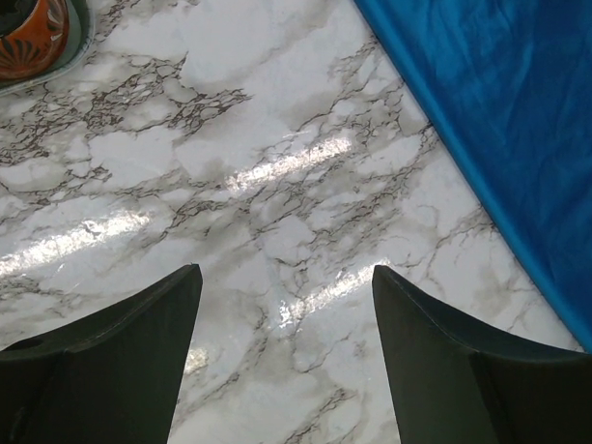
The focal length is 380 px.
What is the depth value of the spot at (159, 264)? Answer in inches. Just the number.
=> 11.2
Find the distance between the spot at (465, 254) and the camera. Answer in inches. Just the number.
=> 14.5
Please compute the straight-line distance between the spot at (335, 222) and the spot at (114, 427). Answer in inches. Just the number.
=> 10.2
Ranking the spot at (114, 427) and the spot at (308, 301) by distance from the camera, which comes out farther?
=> spot at (308, 301)
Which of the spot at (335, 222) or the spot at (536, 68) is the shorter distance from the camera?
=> spot at (335, 222)
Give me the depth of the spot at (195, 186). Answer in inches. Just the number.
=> 11.6
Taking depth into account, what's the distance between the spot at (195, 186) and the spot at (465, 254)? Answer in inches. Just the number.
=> 10.3
